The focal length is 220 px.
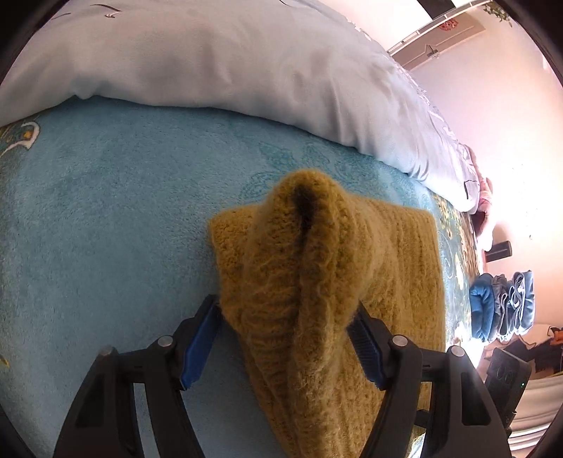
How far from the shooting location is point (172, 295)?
0.351 feet

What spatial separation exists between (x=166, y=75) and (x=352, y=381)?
23.2 cm

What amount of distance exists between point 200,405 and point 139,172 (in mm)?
143

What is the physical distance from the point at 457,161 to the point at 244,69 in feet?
2.050

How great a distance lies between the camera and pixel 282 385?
0.086 m

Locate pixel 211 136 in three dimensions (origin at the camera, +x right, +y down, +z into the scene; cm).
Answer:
(-5.1, -7.9, 14.0)

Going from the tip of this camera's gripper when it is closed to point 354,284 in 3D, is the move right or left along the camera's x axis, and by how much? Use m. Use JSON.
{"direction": "right", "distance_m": 0.028}

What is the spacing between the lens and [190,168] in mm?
128

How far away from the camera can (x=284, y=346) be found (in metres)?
0.082

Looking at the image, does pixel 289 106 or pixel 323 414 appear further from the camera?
pixel 289 106

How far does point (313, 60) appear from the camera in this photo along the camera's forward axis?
5.66 inches

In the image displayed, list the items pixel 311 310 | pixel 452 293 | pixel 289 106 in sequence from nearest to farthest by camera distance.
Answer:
pixel 311 310 < pixel 289 106 < pixel 452 293

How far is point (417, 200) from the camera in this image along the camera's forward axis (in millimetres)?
301

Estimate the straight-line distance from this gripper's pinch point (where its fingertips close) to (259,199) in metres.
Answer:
0.071

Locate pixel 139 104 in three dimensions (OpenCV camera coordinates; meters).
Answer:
(-0.106, -0.103, 0.111)

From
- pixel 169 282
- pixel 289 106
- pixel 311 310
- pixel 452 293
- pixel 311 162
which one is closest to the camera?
pixel 311 310

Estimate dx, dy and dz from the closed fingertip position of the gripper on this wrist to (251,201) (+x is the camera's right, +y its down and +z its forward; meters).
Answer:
(-0.020, -0.063, 0.016)

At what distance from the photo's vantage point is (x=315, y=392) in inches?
3.17

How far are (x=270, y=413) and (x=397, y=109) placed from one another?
35.2cm

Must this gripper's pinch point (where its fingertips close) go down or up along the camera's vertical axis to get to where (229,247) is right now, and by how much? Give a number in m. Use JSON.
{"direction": "up", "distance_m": 0.033}

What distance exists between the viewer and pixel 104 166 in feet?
0.315

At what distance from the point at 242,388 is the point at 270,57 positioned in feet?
0.758

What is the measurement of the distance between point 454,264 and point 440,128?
0.389m

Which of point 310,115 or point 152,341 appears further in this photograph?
point 310,115

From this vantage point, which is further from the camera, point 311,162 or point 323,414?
point 311,162

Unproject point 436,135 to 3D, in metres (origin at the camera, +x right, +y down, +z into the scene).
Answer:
(0.342, -0.238, 0.345)

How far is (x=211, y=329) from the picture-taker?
0.091m
